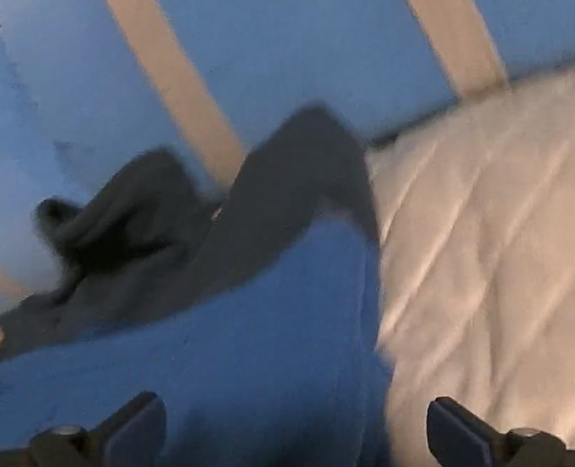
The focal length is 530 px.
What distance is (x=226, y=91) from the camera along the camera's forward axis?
0.401m

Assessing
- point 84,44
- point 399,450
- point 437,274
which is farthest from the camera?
point 84,44

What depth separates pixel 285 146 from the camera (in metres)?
0.339

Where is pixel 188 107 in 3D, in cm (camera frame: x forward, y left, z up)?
(41.9, 8.0, 10.3)

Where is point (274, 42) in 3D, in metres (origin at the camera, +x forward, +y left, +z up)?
(0.367, 0.010, 0.138)

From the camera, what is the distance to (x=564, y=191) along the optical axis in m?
0.264

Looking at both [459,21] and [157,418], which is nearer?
[157,418]

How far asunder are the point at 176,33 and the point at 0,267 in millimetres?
377

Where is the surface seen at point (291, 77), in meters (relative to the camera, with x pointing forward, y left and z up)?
(0.381, -0.003, 0.115)

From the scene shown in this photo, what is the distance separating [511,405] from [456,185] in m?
0.144

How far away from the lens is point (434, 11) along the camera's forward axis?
1.079 ft

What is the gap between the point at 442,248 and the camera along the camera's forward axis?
0.295 meters

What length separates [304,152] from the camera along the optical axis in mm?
330

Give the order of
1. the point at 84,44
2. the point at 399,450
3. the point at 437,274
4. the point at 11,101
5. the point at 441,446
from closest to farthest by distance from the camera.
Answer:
the point at 441,446 → the point at 399,450 → the point at 437,274 → the point at 84,44 → the point at 11,101

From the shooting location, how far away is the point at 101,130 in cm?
46.4

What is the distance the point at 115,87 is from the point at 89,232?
12.9 centimetres

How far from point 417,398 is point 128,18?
1.166 feet

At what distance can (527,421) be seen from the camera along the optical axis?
0.664 feet

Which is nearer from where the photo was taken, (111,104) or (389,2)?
(389,2)

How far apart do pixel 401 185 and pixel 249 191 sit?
99 millimetres

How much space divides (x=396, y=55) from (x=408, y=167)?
0.273 feet

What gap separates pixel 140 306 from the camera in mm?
405

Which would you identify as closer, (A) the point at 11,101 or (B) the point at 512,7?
(B) the point at 512,7
